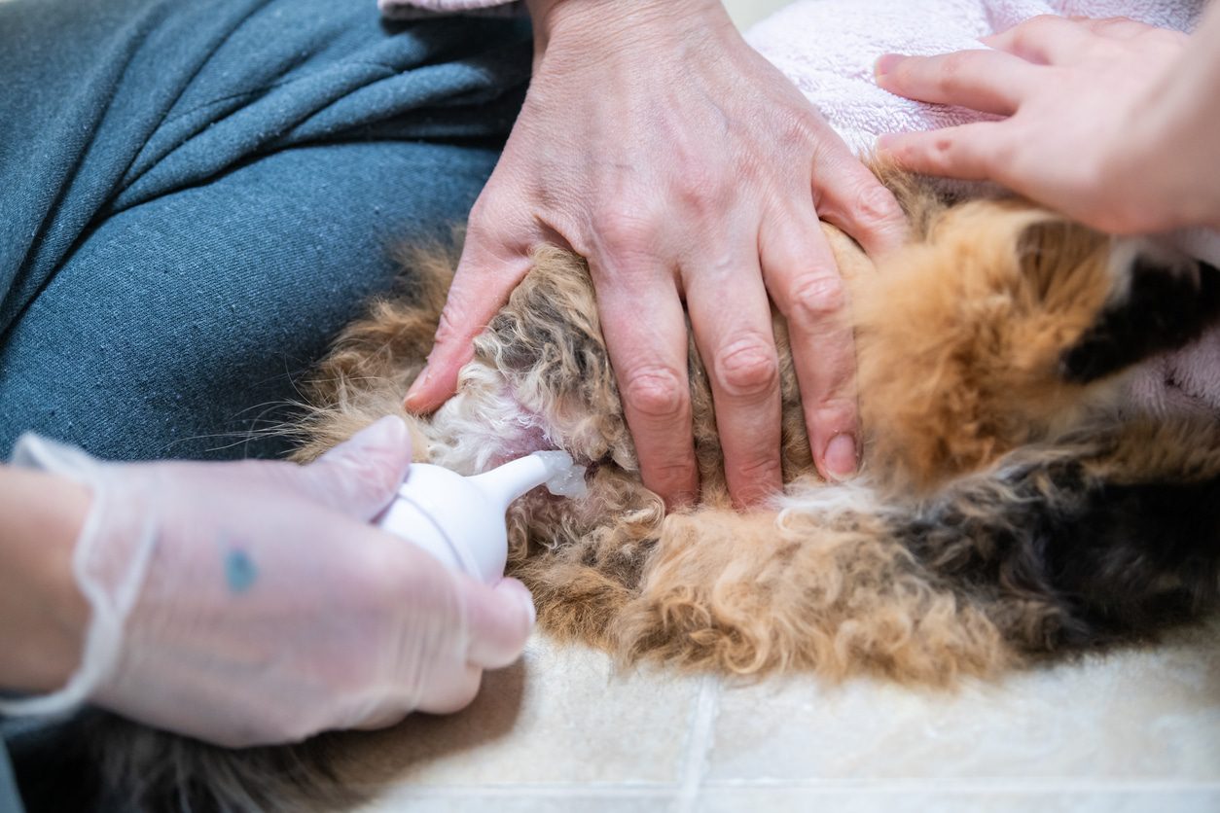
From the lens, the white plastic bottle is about 42 cm away.
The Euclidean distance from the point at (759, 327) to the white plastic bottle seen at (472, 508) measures 11 cm.
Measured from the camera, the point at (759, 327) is 44 cm away.
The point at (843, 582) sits 42 cm from the camera.
